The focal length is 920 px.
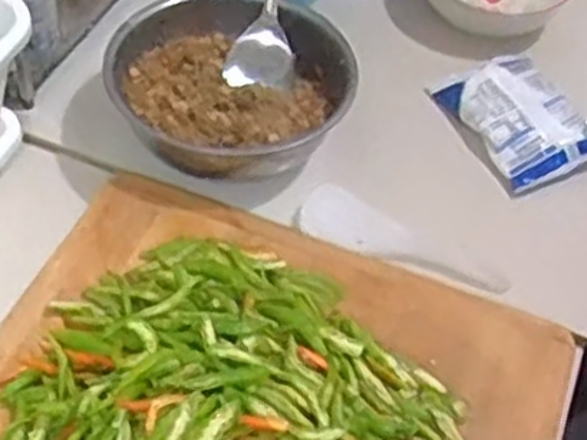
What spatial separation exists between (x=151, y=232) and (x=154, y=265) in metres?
0.053

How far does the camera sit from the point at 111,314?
732 millimetres

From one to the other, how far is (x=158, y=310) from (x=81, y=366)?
74 mm

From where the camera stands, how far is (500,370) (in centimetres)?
75.8

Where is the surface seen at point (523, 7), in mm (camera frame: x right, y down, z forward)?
(266, -247, 1102)

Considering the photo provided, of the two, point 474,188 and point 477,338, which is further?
point 474,188

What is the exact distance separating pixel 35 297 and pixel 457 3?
0.617 metres

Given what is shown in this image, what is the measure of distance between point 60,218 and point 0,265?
0.250 feet

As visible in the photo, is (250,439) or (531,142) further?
(531,142)

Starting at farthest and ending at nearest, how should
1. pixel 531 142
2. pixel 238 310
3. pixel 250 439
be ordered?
1. pixel 531 142
2. pixel 238 310
3. pixel 250 439

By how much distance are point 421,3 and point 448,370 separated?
527 millimetres

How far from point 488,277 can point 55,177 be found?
1.404ft

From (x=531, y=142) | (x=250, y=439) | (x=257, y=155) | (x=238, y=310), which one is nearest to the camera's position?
(x=250, y=439)

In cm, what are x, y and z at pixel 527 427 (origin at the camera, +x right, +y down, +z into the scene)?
(18.4, 16.4, 73.8)

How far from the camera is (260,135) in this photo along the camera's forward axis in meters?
0.876

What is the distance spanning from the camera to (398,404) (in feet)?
2.339

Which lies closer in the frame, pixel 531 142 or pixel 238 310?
pixel 238 310

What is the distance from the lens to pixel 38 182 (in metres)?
0.901

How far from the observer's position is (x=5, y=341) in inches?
28.83

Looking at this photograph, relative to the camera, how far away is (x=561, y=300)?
862mm

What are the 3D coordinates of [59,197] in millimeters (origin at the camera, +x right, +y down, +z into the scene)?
(-234, -23, 905)

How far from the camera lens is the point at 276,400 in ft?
2.174

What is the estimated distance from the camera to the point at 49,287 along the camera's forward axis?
0.770 metres
